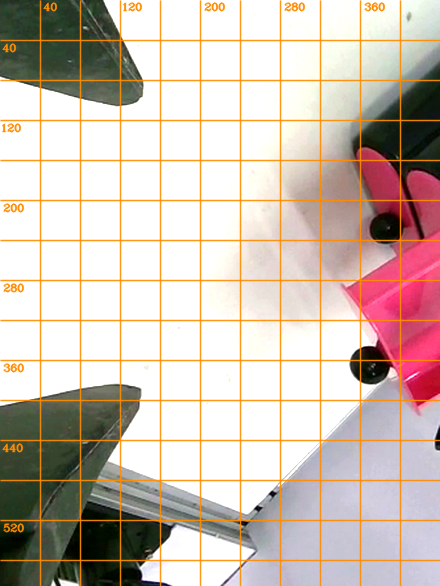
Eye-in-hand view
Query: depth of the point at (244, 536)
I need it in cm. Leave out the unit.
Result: 76.5
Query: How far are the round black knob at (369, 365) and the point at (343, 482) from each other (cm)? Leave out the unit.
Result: 38.7
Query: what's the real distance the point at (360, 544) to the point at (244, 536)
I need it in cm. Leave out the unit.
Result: 16.2
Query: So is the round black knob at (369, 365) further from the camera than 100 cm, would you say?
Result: no
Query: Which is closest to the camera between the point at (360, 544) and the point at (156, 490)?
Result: point at (156, 490)
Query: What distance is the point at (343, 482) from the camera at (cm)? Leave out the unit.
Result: 74.7
